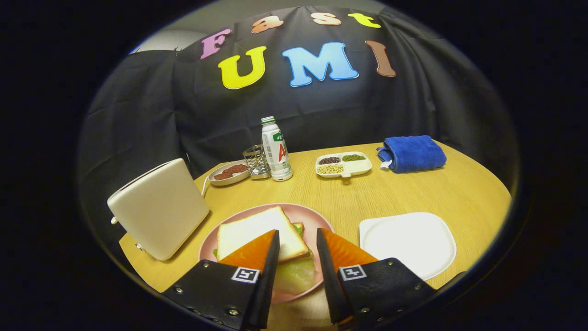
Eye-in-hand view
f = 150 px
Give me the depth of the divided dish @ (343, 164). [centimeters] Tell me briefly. Somewhere near 41.8 centimetres.
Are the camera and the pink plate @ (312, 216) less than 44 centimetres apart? Yep.
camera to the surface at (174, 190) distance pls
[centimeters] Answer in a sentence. That's 21.7 centimetres.
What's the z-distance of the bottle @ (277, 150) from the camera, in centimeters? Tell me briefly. About 41.0 centimetres from the camera.
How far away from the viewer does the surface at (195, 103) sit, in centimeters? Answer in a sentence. It's roughly 76.1 centimetres from the lens.
